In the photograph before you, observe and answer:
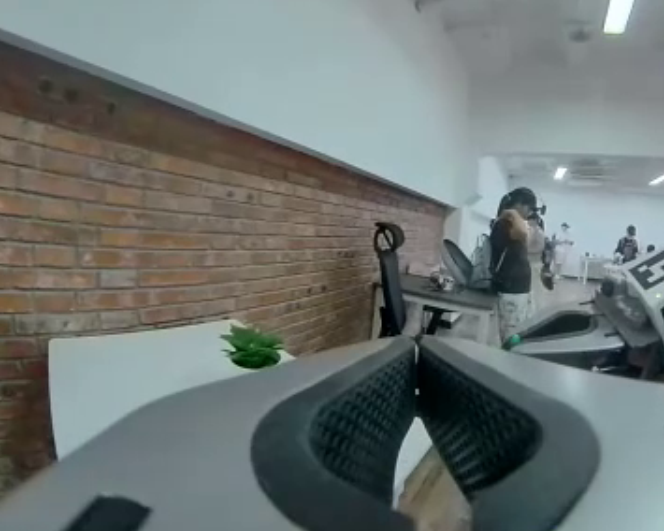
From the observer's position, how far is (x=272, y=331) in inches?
52.65

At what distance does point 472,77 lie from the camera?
253.9cm

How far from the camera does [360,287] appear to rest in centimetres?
184.4

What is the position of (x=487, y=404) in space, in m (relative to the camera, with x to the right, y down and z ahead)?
(0.038, 0.039, 0.067)

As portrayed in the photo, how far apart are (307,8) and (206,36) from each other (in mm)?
489

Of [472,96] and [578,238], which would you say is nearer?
[472,96]

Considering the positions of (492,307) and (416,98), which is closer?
(492,307)

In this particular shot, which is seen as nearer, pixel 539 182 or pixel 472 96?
pixel 472 96

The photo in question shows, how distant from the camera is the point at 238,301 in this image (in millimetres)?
1170

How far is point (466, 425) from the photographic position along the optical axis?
2.98 inches

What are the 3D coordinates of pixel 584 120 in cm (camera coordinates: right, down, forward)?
(257.9, -141.2, 188.7)

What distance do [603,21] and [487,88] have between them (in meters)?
1.555

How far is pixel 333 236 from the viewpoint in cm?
154.4

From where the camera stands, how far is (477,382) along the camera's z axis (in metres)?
0.071

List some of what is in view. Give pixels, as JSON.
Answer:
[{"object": "brick wall", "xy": [92, 202]}]

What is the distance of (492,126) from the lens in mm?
2521

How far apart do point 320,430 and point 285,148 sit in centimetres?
123.3

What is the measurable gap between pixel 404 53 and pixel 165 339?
1952mm
